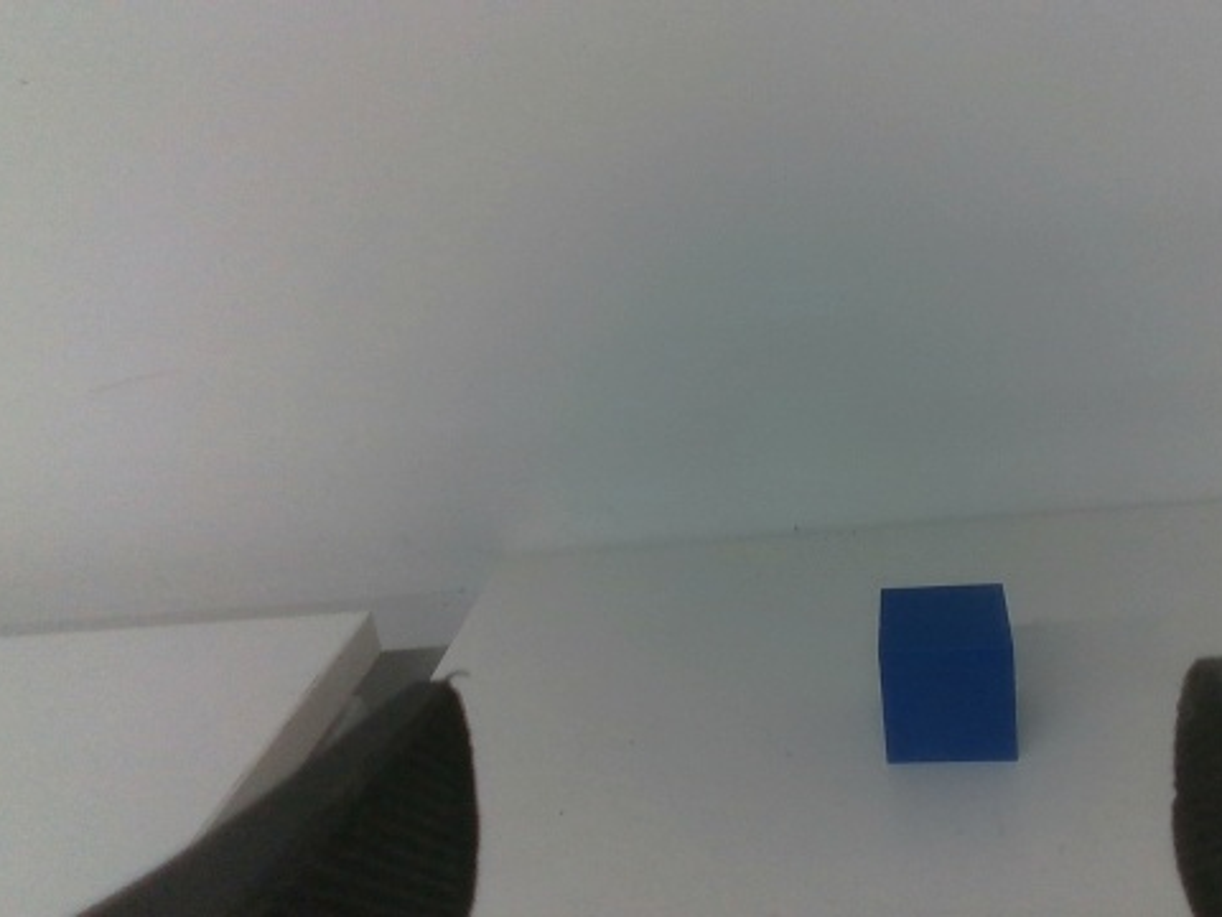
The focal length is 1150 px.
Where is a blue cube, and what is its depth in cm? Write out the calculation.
Location: (943, 627)
Opposite edges: (942, 586), (951, 759)
Apparent span = sqrt((951 - 942)^2 + (759 - 586)^2) = 173 px
Actual span ≈ 6.7 cm
Distance = focal length * actual span / apparent span = 1150 * 6.7 / 173 = 44.5 cm
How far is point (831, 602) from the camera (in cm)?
57.8
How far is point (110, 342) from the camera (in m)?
0.624
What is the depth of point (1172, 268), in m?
0.585
